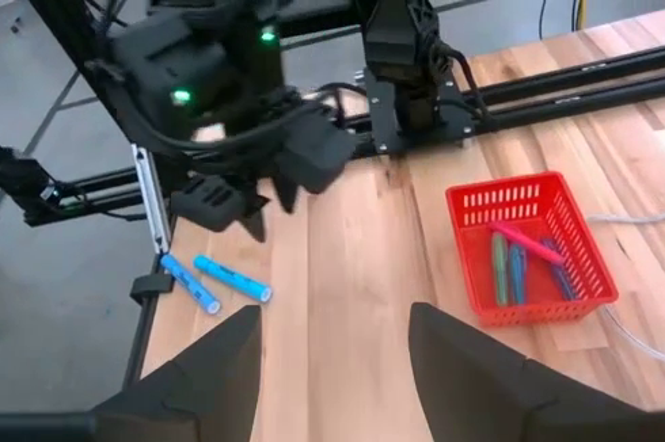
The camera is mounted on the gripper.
Q: Estimate depth: the pink marker. Measure in cm.
A: 45.8
Q: which way to nudge the arm for the pink marker, left or right
A: right
